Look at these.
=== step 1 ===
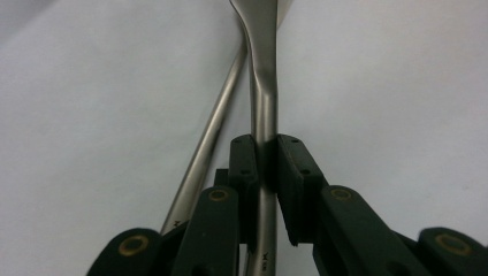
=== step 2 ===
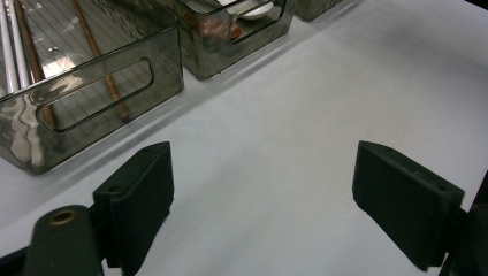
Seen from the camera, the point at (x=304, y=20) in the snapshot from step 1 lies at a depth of 0.12m.
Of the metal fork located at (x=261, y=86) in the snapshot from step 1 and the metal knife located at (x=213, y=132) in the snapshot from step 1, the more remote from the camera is the metal knife.
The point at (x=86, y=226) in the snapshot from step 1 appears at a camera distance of 0.12m.
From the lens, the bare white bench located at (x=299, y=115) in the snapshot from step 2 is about 0.26m away.
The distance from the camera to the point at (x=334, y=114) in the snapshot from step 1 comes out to 0.13m.
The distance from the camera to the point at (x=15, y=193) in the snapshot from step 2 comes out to 0.18m.
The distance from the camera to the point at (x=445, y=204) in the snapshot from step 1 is 0.13m.
